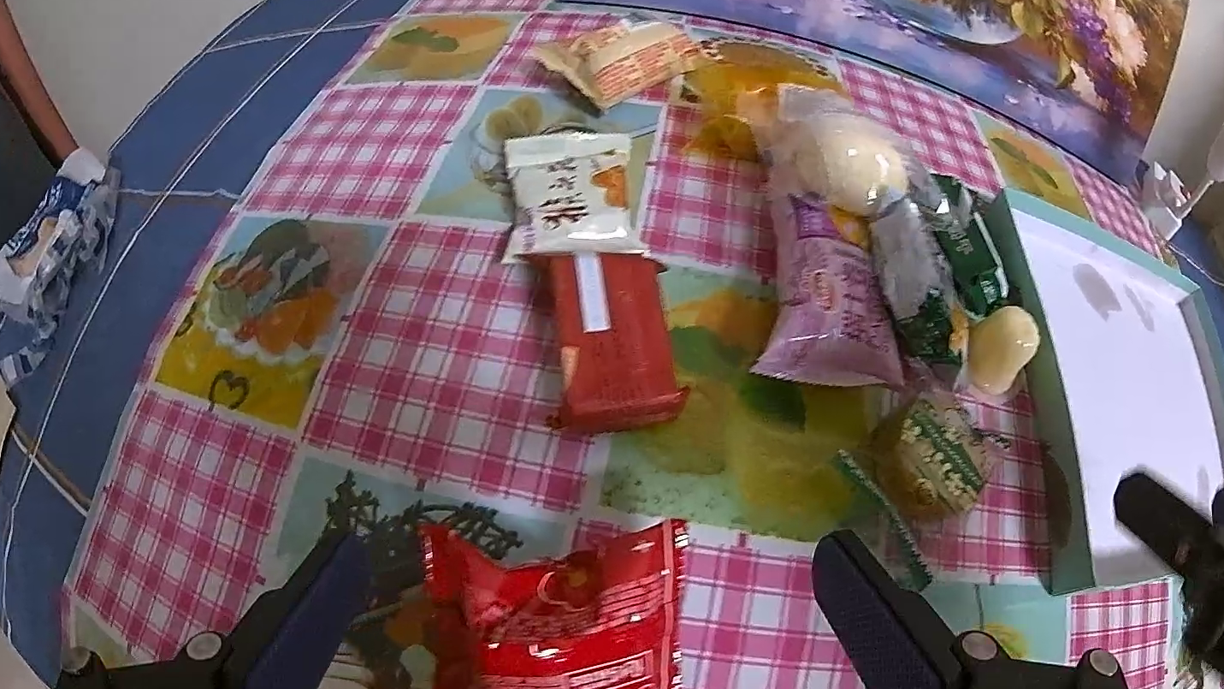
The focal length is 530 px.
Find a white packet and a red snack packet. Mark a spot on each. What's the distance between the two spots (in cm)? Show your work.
White packet: pixel (569, 198), depth: about 22.7 cm
Red snack packet: pixel (564, 639), depth: about 13.4 cm
Difference in the image plane: about 15.4 cm
Depth difference = 22.7 - 13.4 = 9.3 cm
Distance = sqrt(difference in the image plane^2 + depth difference^2) = sqrt(15.4^2 + 9.3^2) = 18.0 cm
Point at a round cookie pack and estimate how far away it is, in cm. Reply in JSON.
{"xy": [932, 460], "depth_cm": 16.9}
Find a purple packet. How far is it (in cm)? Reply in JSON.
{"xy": [834, 301], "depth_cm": 18.2}
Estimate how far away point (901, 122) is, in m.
0.288
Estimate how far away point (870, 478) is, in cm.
18.7
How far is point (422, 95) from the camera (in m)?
0.301
